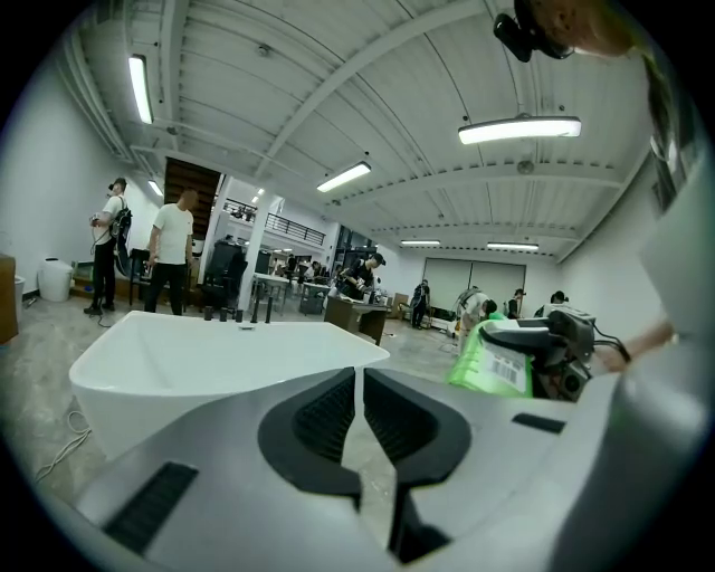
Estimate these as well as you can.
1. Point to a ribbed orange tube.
No ribbed orange tube in view.
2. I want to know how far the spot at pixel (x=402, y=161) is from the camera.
7.2 ft.
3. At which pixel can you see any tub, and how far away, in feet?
(x=211, y=356), 1.8 ft
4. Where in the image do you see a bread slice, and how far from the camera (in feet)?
Not found.
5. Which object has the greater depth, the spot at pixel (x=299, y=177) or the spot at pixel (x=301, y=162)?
The spot at pixel (x=299, y=177).
